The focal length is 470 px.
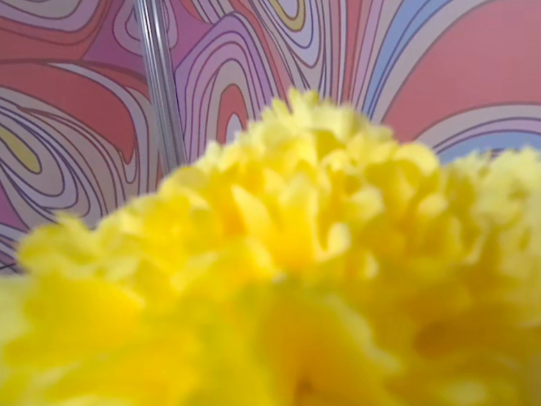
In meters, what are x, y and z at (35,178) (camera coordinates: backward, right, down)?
(-0.781, -0.361, -0.033)

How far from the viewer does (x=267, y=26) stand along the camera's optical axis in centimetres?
78.1

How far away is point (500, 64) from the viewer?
542 mm

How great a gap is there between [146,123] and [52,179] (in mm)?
197

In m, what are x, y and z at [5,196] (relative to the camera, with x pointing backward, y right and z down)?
(-0.755, -0.391, -0.006)

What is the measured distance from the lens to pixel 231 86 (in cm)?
86.6

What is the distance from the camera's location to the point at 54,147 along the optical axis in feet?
2.625

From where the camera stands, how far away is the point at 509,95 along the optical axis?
541 mm

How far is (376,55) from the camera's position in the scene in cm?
65.5

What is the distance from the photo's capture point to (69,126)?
0.817m

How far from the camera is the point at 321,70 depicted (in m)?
0.723

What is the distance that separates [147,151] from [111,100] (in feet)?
0.353

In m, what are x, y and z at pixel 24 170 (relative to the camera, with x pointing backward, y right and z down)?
(-0.770, -0.371, -0.043)

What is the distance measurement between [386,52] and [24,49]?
53.9cm

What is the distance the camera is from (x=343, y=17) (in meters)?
0.680
